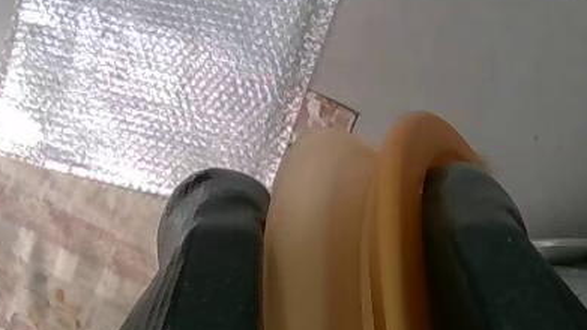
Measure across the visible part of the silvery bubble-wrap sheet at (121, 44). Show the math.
Actual span ≈ 32.5 cm
Edges: (15, 19), (305, 89)
Span in pixels = √((305 − 15)² + (89 − 19)²) = 298 px
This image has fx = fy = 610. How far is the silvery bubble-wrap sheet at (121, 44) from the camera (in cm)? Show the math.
Depth = focal length × actual span / span in pixels = 610 × 32.5 / 298 = 66.5 cm
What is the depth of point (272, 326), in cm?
7.1
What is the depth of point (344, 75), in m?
0.618
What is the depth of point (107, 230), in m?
0.676
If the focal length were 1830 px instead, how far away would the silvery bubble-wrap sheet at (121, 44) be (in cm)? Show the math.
Depth = focal length × actual span / span in pixels = 1830 × 32.5 / 298 = 199.6 cm
